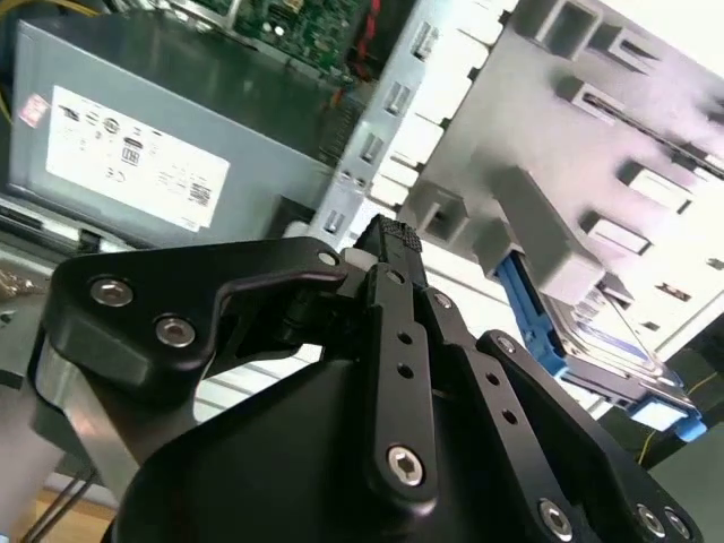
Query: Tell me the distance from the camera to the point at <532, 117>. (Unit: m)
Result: 0.332 m
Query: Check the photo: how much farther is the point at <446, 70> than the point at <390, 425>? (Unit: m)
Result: 0.252 m
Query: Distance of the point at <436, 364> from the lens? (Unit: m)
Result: 0.111 m
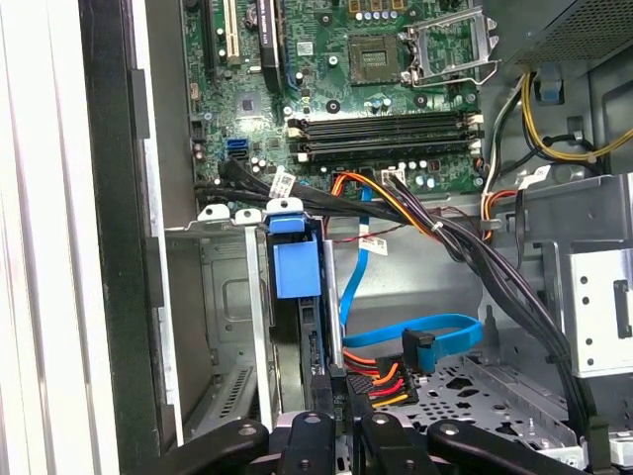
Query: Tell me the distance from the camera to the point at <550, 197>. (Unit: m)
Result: 0.251 m
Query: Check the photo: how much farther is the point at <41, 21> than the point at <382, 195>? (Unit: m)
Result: 0.059 m
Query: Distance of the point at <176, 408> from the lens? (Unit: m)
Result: 0.179 m
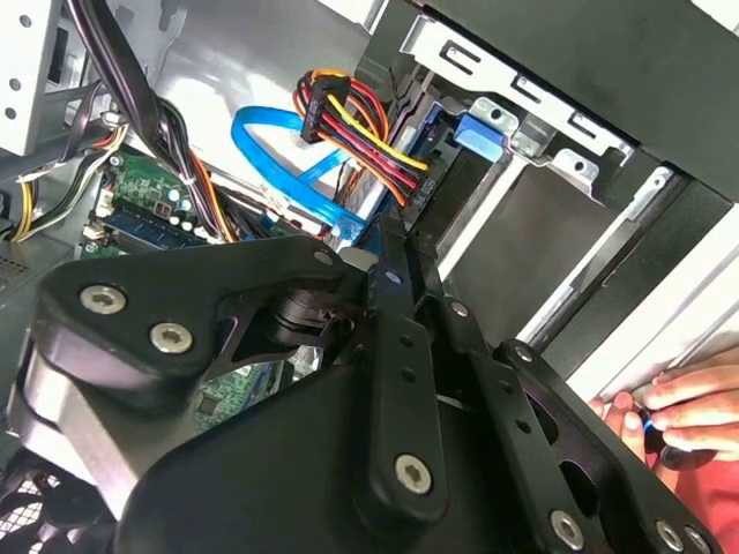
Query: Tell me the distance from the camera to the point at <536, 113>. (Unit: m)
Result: 0.144 m
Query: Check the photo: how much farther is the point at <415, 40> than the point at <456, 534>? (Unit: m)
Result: 0.067 m
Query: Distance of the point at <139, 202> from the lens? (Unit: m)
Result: 0.319 m
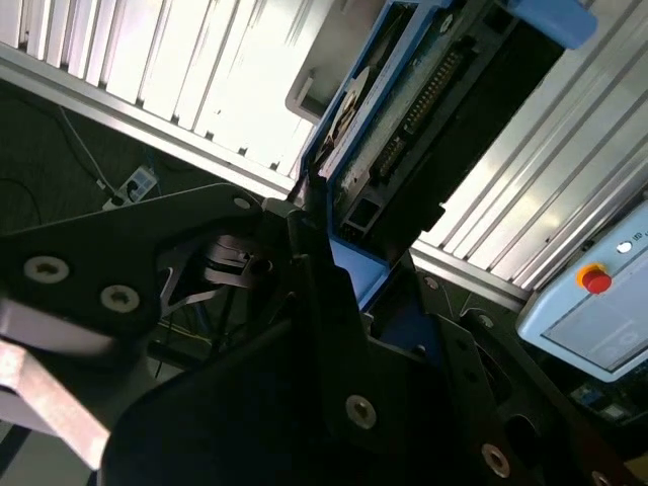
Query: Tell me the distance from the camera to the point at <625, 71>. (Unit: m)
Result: 0.412 m
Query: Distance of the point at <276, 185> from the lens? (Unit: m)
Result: 0.483 m
